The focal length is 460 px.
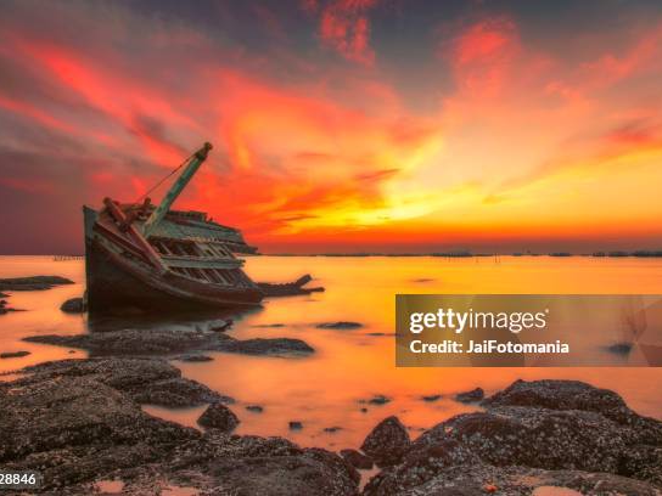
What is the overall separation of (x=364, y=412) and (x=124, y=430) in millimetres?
7014

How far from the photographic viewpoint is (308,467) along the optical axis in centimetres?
805

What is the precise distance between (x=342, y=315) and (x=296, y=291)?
64.3 feet

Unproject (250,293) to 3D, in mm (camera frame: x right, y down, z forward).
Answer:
(-6808, 3853, 38962)

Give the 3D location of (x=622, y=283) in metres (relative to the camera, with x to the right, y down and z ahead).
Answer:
(48.40, 6.00, 77.32)

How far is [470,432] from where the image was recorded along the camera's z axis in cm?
916

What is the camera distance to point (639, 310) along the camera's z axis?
39420 millimetres

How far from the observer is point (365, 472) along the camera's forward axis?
928cm

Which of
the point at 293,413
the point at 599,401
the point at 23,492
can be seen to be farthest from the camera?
the point at 293,413

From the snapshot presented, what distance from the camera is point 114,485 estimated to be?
7.28m

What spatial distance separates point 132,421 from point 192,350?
11340 mm

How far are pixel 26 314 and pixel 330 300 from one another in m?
28.5

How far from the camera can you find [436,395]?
1529cm

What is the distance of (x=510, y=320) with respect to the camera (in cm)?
3160

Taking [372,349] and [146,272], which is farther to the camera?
[146,272]

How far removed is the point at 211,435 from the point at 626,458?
7.90m

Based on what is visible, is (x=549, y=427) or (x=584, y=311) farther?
(x=584, y=311)

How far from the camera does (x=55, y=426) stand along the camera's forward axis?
8.95 metres

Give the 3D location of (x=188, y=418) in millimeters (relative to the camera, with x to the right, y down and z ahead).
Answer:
(-3628, 4341, 11744)

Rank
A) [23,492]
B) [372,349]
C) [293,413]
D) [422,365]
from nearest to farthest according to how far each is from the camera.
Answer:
[23,492]
[293,413]
[422,365]
[372,349]

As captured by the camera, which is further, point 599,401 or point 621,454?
point 599,401

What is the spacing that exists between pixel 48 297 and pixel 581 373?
51488 mm

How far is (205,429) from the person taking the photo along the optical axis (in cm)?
1102
